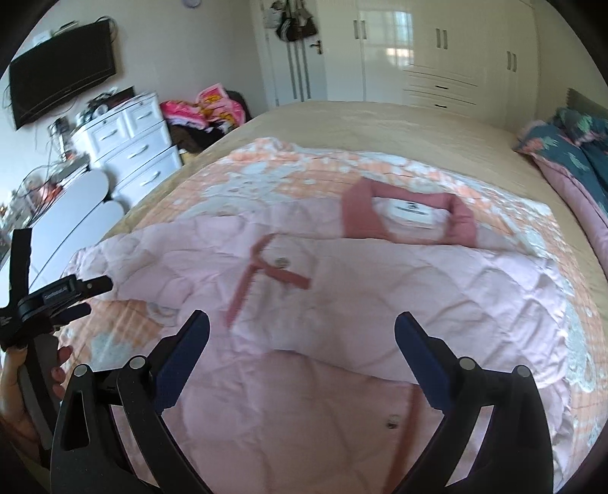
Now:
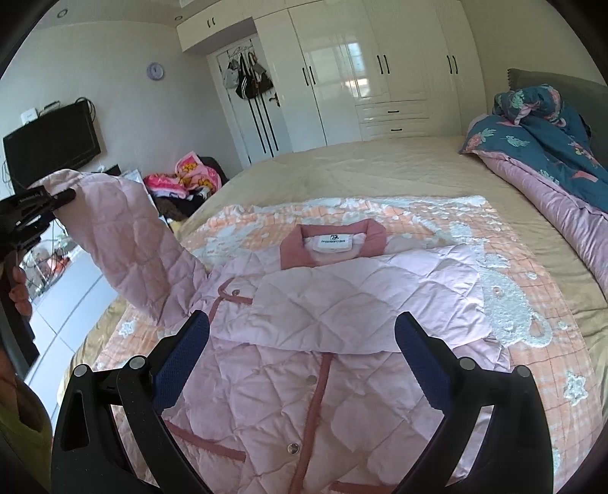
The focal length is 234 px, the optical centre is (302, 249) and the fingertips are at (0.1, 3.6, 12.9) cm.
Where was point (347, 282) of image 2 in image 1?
[450, 279]
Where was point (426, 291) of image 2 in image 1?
[532, 313]
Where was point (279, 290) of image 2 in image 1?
[356, 274]
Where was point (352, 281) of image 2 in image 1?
[455, 279]
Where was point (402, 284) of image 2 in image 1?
[511, 298]
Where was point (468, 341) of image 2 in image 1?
[555, 379]
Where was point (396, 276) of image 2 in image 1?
[505, 286]
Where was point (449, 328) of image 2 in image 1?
[548, 364]
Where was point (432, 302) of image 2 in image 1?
[538, 329]
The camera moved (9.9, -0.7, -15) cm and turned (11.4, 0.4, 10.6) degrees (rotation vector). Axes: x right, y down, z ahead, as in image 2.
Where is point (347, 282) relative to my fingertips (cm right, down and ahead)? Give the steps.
Match in image 1: (450, 279)
Lens distortion: too large to triangulate
Depth by eye: about 35.7 cm
Right of the camera = (x - centre x) * depth / focal length = (347 - 302) * 35.7 / 234 = 6.9 cm
Down from the camera = (y - centre y) * depth / focal length = (282 - 249) * 35.7 / 234 = 5.0 cm
Offset = (right, down, depth) - fingertips = (6.9, 5.0, 35.7) - (0.1, 3.6, 12.9) = (6.8, 1.4, 22.8) cm
Between the fingers? no
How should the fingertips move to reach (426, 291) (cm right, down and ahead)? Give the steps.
Match in image 1: (532, 313)
Lens distortion: too large to triangulate
Depth by eye: about 30.2 cm
Right of the camera: about 18.0 cm
Down from the camera: about 6.1 cm
Offset = (right, down, depth) - fingertips = (18.0, 6.1, 30.2) - (0.1, 3.6, 12.9) = (17.9, 2.5, 17.3) cm
Between the fingers? no
